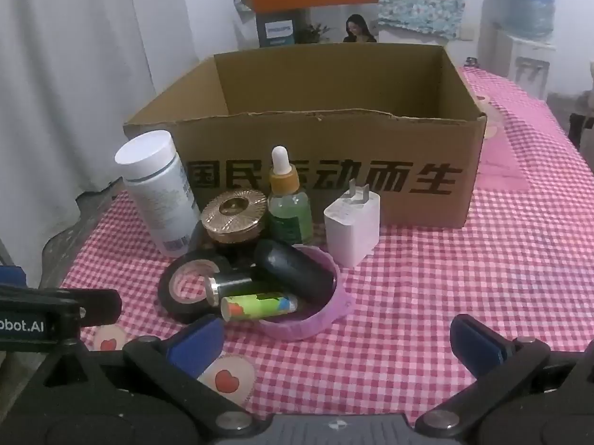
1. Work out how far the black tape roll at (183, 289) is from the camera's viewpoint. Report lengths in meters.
0.259 meters
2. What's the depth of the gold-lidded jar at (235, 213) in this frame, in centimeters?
27.3 centimeters
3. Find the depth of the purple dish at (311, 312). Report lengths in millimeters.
238 millimeters
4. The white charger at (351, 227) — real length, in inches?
2.6 inches
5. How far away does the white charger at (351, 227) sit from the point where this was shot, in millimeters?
252 millimeters
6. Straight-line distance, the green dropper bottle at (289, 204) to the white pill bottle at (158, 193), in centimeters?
10.6 centimeters
